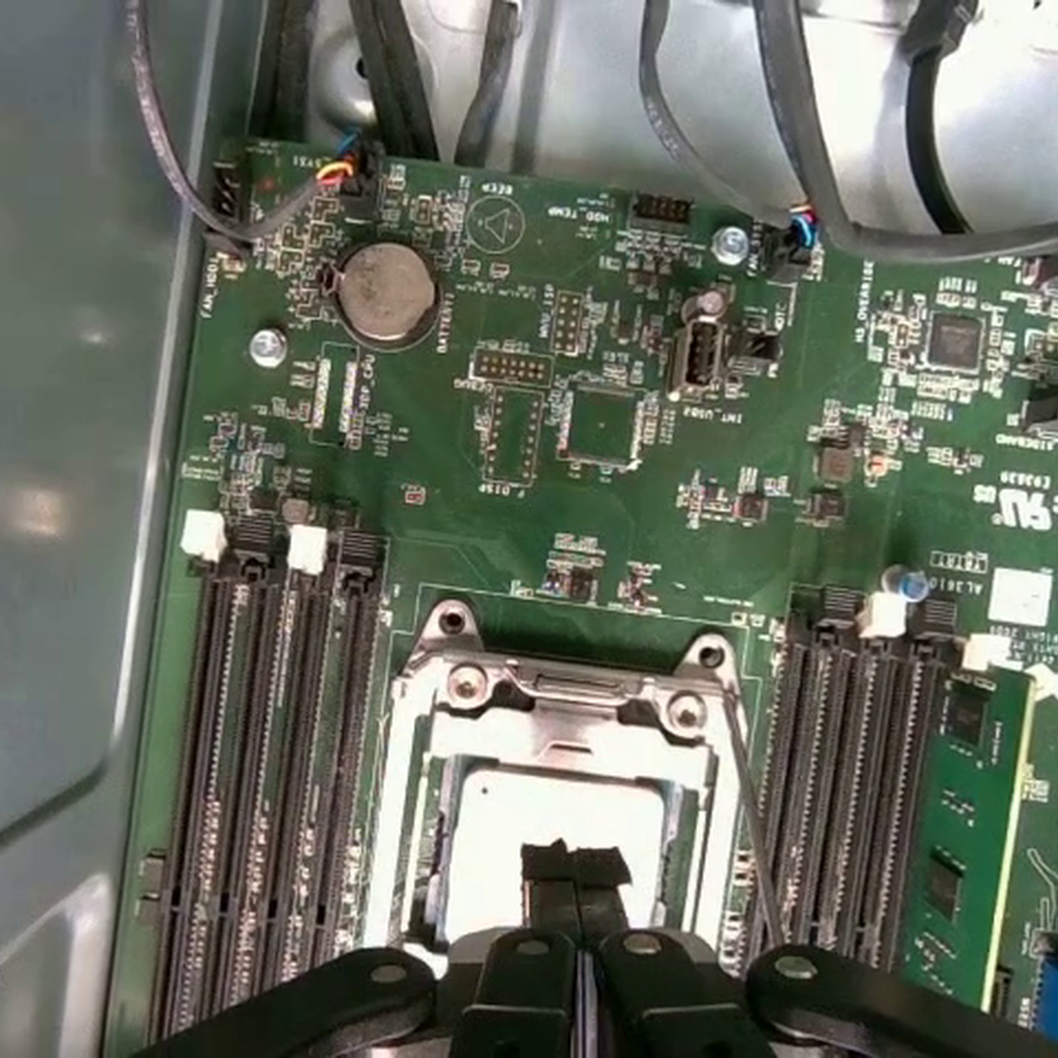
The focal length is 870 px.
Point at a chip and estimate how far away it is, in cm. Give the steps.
Pixel: (953, 347)
Edges: (952, 368), (958, 315)
Span in pixels = √((958 − 952)² + (368 − 315)²) = 53 px
True span ≈ 1.1 cm
Depth = focal length × true span / span in pixels = 870 × 1.1 / 53 = 18.1 cm
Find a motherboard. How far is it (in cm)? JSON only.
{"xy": [556, 468], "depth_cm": 18.7}
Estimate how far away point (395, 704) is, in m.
0.184
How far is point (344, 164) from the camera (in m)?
0.164
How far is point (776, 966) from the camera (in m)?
0.106
